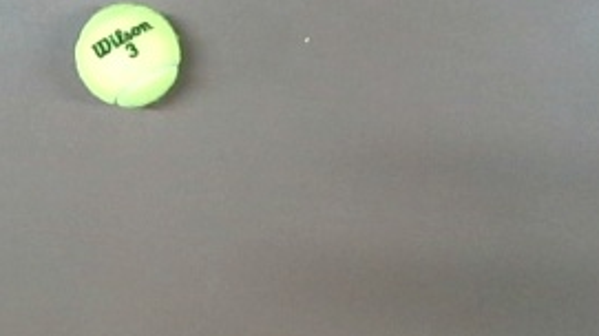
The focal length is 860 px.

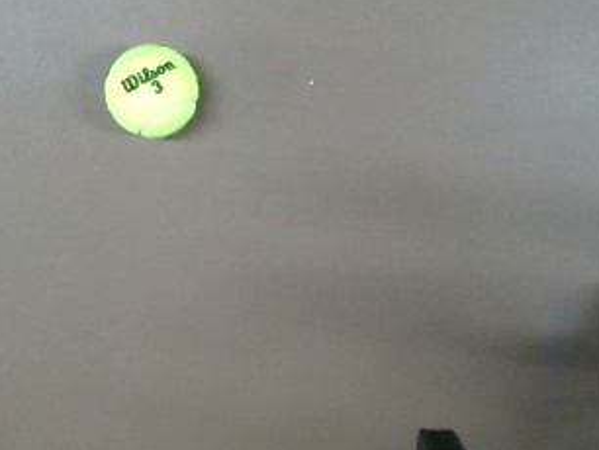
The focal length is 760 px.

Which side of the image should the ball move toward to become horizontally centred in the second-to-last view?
right
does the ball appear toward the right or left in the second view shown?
left
